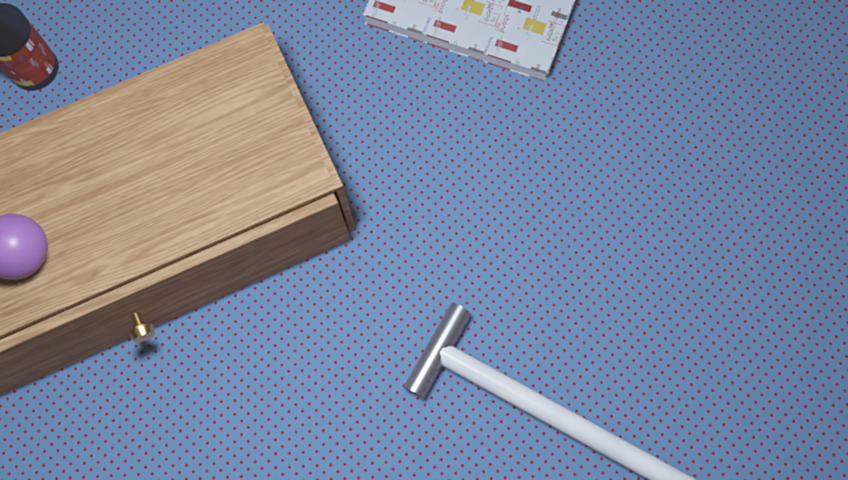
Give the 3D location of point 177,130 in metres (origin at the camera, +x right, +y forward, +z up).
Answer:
(-0.264, 1.168, 0.117)

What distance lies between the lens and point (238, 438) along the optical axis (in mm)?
1222

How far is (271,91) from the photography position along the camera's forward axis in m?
1.177

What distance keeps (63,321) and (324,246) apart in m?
0.300

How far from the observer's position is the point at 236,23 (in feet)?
4.510

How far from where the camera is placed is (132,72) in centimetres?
136.0

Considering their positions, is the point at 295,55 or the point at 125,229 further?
the point at 295,55

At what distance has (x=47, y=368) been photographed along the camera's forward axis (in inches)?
48.14

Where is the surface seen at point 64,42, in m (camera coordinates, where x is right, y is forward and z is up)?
(-0.453, 1.375, 0.249)

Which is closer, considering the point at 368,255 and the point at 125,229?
the point at 125,229

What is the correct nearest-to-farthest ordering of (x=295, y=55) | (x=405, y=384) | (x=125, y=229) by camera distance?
(x=125, y=229) < (x=405, y=384) < (x=295, y=55)

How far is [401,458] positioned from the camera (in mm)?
1209

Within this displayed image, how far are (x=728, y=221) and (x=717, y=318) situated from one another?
4.65 inches

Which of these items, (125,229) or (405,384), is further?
(405,384)

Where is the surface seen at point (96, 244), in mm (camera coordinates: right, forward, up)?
(-340, 1133, -5)

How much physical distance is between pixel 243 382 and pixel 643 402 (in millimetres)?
451

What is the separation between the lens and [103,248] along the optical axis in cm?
113.2

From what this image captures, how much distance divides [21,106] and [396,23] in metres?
0.476

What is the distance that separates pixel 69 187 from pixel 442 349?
0.438 metres

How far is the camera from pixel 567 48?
134.9 centimetres

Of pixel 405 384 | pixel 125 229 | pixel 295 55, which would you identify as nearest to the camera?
pixel 125 229

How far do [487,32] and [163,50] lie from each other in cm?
40.6

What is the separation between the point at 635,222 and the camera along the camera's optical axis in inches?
50.39
